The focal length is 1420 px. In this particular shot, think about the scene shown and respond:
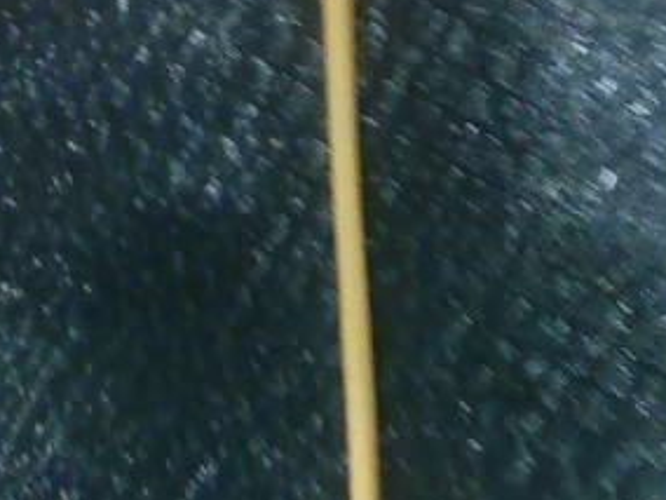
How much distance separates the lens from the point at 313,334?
304 mm

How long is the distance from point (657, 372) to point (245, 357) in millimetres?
87

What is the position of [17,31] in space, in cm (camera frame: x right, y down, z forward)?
(-6.7, -4.6, 31.1)

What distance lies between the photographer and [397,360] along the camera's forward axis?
0.988 ft

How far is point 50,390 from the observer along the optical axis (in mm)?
318

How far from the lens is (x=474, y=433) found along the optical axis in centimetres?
29.9

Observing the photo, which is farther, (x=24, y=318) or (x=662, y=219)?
(x=24, y=318)

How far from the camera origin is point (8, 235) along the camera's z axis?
1.039 feet

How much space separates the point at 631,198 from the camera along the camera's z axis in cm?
29.0

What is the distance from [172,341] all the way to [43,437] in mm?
38

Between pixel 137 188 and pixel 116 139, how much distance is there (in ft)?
0.037

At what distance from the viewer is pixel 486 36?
293mm

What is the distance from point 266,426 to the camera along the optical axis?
307 mm

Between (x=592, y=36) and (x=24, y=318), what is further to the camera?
(x=24, y=318)

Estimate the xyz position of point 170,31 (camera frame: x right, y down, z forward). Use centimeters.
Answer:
(-3.4, -4.6, 30.4)

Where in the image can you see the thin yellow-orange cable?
[348,327]

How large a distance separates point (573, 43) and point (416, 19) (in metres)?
0.032
